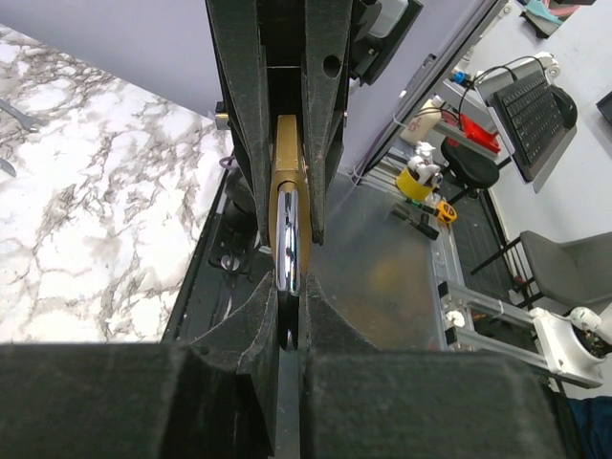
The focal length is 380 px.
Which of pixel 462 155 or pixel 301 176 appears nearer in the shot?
pixel 301 176

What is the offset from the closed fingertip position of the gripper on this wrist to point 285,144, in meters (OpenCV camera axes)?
(-0.004, -0.058, 0.017)

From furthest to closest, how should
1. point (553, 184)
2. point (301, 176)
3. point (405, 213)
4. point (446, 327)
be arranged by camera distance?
point (553, 184)
point (405, 213)
point (446, 327)
point (301, 176)

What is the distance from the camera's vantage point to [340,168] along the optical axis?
91.4 centimetres

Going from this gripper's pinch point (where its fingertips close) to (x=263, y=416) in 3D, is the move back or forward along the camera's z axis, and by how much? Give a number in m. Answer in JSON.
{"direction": "back", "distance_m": 0.093}

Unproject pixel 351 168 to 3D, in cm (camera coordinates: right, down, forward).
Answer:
(10.5, -16.0, 91.8)

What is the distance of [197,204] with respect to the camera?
668 mm

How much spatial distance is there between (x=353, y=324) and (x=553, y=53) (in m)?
3.17

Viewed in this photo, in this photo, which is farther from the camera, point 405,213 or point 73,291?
point 405,213

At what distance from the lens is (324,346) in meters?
0.08

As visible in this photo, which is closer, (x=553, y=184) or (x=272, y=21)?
(x=272, y=21)

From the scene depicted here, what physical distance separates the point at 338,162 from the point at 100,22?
0.74 meters

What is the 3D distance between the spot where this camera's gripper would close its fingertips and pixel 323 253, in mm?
588

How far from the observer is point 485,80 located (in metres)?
0.58

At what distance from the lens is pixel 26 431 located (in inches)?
1.17

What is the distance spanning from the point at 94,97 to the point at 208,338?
77.9 cm

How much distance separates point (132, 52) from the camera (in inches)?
29.52

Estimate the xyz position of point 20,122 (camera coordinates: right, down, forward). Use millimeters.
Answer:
(-466, -180, 599)

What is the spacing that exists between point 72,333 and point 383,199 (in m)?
0.70

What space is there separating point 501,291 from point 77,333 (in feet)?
7.93

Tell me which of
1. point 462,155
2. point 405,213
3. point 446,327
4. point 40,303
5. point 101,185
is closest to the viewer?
point 40,303

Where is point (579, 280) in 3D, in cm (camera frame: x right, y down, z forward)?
(143.1, 24.6, 195.9)

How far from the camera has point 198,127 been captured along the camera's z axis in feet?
2.56

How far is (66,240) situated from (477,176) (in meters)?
1.67

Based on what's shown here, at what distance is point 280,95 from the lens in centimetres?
20.0

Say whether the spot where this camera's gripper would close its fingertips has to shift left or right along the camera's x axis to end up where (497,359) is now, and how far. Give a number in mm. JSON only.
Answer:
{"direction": "right", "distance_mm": 24}

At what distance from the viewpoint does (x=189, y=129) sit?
0.77 metres
